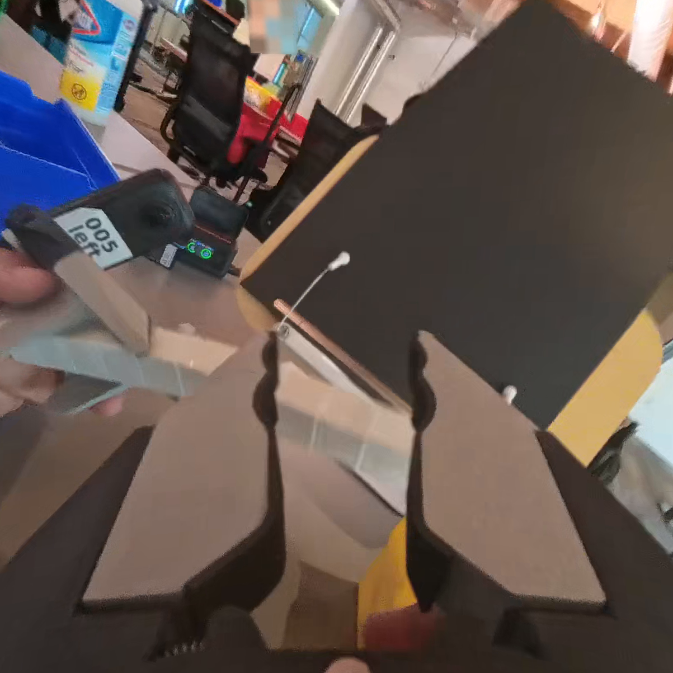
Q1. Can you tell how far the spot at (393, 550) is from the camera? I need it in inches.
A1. 11.6 inches.

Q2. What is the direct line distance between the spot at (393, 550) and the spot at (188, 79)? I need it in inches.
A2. 116.5 inches.

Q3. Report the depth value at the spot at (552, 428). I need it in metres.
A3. 0.369 metres.

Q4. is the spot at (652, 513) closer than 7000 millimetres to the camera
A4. Yep.

